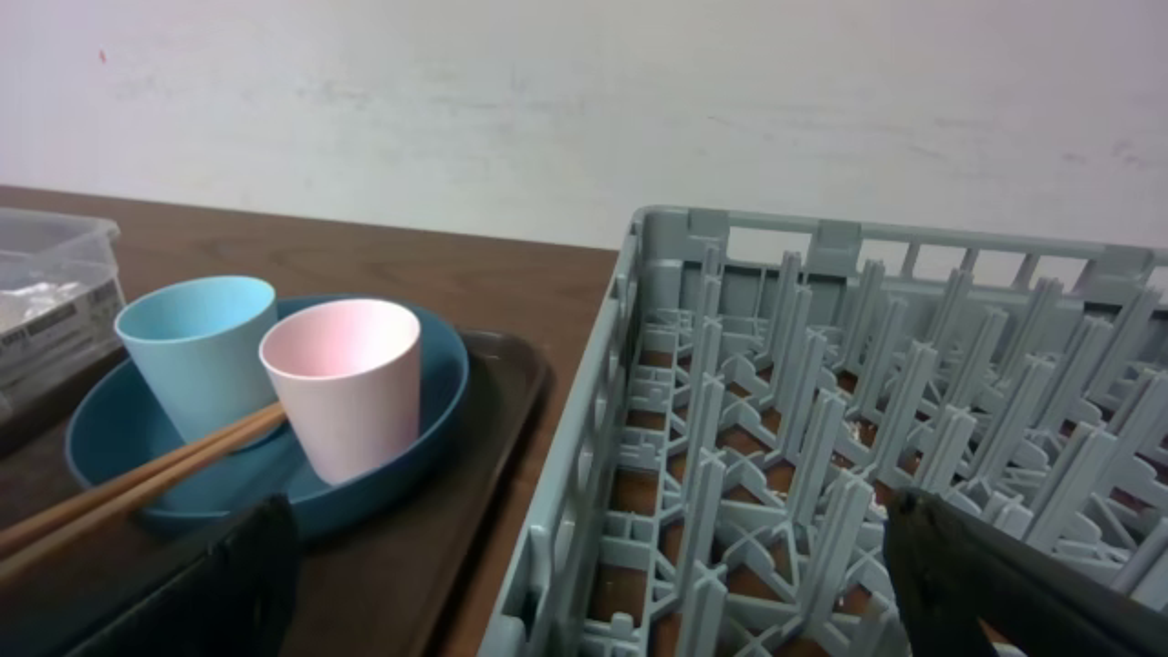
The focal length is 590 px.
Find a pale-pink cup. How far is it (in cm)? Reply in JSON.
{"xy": [342, 349], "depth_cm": 32.4}
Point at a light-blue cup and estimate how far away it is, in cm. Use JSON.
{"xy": [201, 375], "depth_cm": 29.6}
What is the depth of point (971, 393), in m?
0.373
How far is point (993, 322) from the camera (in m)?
0.369
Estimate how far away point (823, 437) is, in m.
0.280
